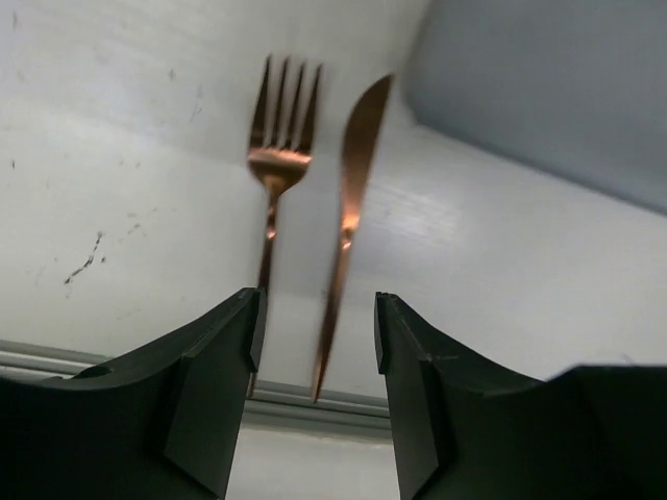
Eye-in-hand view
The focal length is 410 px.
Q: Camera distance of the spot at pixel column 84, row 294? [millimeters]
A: 213 millimeters.
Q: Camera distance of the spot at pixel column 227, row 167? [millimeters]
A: 179 millimeters.
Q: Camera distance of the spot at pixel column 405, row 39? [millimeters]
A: 156 millimeters.
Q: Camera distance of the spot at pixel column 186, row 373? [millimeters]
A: 81 millimeters.
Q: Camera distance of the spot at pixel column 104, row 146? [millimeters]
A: 168 millimeters.
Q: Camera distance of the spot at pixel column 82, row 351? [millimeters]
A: 238 millimeters.
